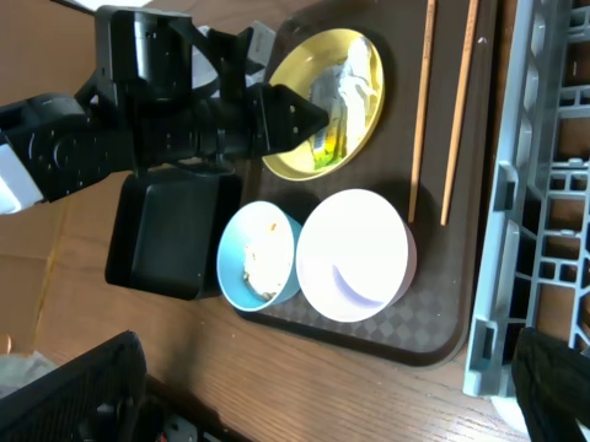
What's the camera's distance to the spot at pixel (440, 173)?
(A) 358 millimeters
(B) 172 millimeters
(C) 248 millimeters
(A)
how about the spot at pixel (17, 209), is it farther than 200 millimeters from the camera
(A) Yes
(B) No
(A)
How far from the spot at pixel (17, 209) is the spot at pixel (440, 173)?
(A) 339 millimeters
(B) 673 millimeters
(A)
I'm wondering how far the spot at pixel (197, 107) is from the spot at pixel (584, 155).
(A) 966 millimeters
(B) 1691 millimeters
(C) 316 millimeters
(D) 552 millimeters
(C)
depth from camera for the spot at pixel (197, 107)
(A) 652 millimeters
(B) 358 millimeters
(B)
